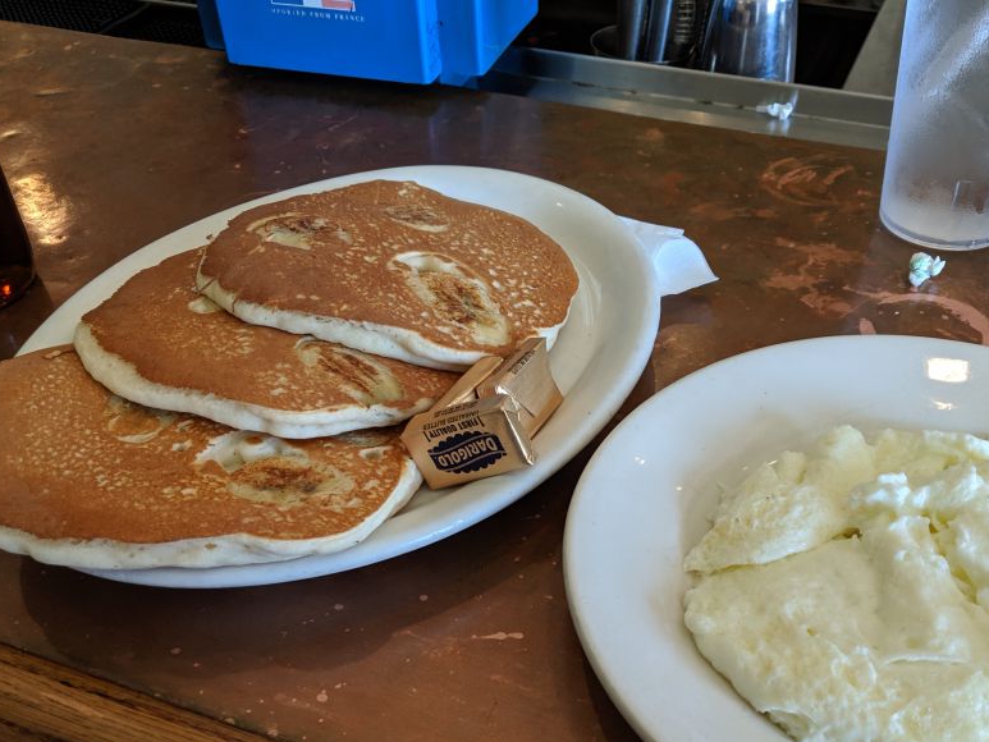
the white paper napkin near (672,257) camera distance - 24.1 inches
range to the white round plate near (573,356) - 20.8 inches
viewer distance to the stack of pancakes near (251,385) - 17.5 inches
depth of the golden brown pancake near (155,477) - 16.8 inches
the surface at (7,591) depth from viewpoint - 18.0 inches
